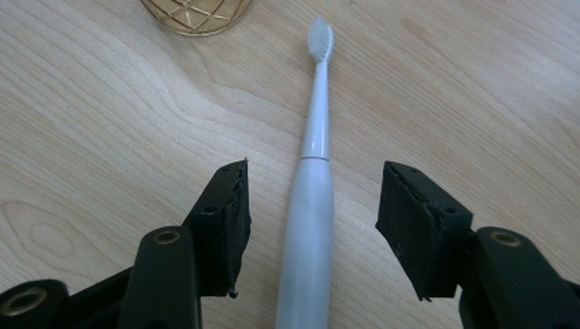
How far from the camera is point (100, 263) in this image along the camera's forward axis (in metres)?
0.154

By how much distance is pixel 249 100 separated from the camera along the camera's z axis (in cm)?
17.6

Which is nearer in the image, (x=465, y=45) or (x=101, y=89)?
(x=101, y=89)

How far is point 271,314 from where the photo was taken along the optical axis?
15.6cm

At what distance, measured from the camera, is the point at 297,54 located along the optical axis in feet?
0.601

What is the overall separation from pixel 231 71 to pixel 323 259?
119mm

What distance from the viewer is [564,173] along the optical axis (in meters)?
0.183

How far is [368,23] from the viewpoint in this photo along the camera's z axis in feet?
0.626

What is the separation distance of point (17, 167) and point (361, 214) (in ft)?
0.623

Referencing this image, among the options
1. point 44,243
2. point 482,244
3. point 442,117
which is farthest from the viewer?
point 442,117

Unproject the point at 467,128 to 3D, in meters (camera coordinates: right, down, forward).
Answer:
(0.110, -0.022, 0.183)

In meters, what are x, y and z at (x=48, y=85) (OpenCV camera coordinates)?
(-0.138, -0.045, 0.168)

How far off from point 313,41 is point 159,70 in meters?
0.094

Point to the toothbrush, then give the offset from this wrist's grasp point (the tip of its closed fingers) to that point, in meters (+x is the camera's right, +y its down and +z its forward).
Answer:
(309,199), offset (0.002, 0.012, 0.041)

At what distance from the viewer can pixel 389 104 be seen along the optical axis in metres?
0.182

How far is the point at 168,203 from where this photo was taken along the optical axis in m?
0.162

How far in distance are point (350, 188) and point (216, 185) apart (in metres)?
0.103

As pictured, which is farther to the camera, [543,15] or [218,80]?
[543,15]
